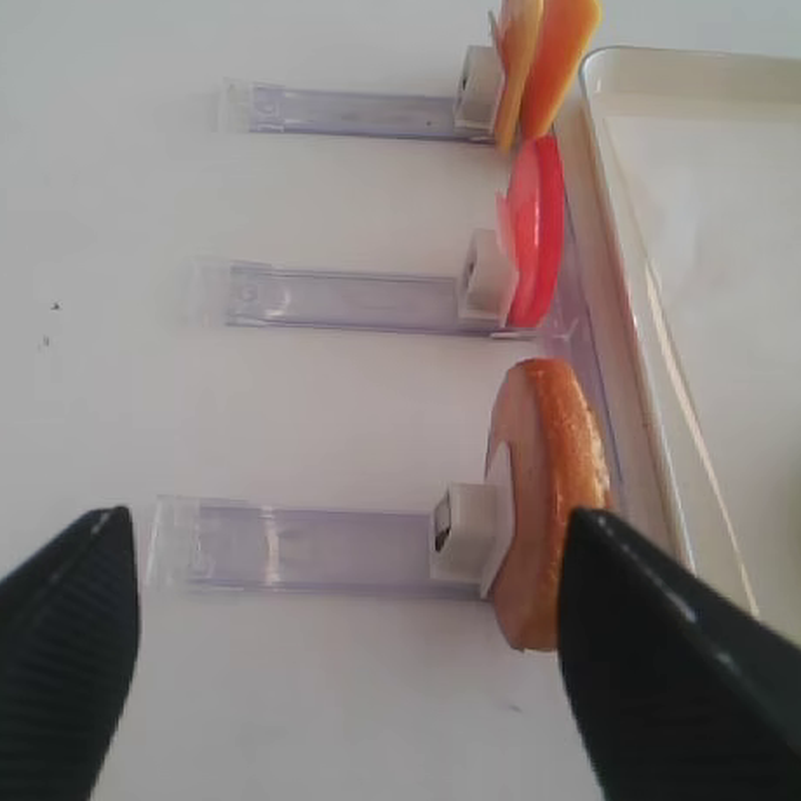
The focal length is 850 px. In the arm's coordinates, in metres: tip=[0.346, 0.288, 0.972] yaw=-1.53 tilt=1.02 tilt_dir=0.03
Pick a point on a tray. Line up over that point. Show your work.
Tray: at (749, 169)
Going straight down, the gripper lands at: (333, 799)
Offset right in the image ~ 0.231 m
Offset up in the image ~ 0.309 m
Image right, in the arm's axes = (cos(yaw), sin(yaw)) = (cos(-1.53), sin(-1.53)) = (0.041, -0.999)
Image up, in the arm's axes = (-sin(yaw), cos(yaw)) = (0.999, 0.041)
Move = offset right * image right + offset up * image up = 0.231 * (0.041, -0.999) + 0.309 * (0.999, 0.041) = (0.318, -0.218) m
Target = tip + move = (0.346, 0.288) + (0.318, -0.218) = (0.664, 0.070) m
Distance to move = sqrt(0.318**2 + (-0.218)**2) = 0.386 m
Lined up before the move (within 0.02 m)? 0.386 >= 0.02, so no
